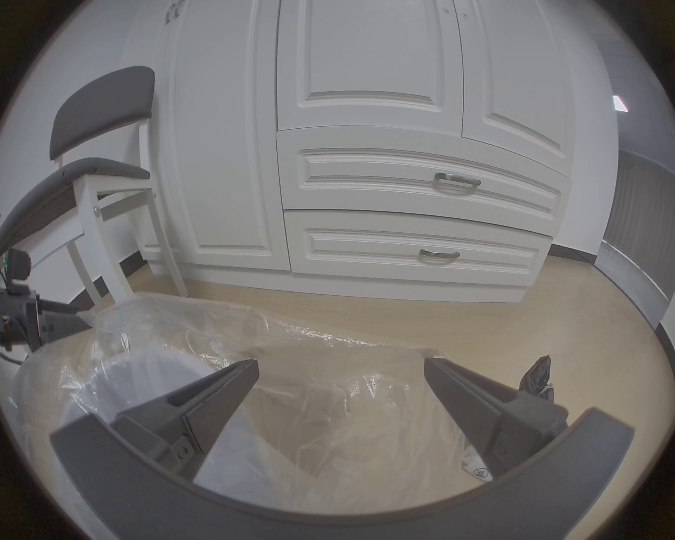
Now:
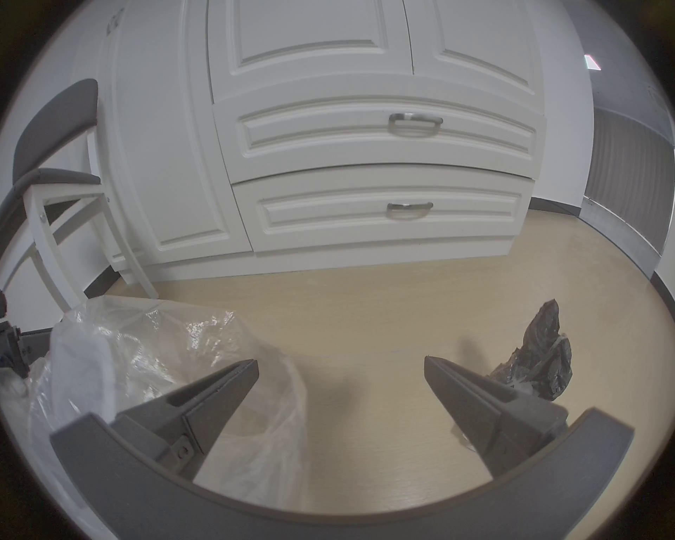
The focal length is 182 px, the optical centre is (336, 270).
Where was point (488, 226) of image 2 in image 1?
[505, 277]
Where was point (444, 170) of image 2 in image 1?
[474, 226]
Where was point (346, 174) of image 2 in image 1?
[389, 220]
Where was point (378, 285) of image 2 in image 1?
[401, 320]
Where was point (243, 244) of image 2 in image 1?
[283, 264]
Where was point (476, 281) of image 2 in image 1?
[488, 326]
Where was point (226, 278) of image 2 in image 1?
[259, 290]
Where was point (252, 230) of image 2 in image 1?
[294, 253]
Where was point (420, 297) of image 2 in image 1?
[437, 336]
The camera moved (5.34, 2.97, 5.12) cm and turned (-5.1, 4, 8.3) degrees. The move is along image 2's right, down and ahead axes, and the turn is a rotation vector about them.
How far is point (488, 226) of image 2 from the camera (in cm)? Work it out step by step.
Same point in image 1: (505, 277)
Lens distortion: too large to triangulate
Estimated depth ≈ 41.0 cm
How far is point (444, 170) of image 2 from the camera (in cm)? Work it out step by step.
Same point in image 1: (474, 226)
Lens distortion: too large to triangulate
Estimated depth ≈ 33.3 cm
